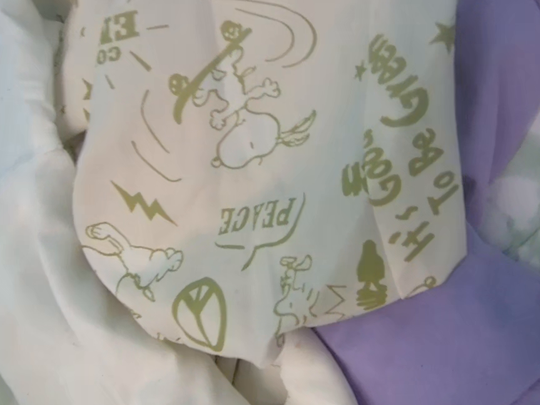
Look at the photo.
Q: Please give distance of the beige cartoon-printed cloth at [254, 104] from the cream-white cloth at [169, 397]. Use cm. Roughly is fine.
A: Roughly 13 centimeters in a straight line.
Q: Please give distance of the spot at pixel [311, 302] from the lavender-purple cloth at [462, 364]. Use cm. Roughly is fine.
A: Roughly 6 centimeters in a straight line.
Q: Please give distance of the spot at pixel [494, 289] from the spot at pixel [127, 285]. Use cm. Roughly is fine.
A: Roughly 16 centimeters in a straight line.
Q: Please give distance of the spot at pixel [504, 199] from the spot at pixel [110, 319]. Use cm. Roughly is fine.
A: Roughly 20 centimeters in a straight line.
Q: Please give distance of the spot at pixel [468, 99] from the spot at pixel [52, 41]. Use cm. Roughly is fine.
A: Roughly 22 centimeters in a straight line.
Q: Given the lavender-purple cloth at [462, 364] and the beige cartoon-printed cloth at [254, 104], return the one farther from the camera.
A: The beige cartoon-printed cloth lies farther out.
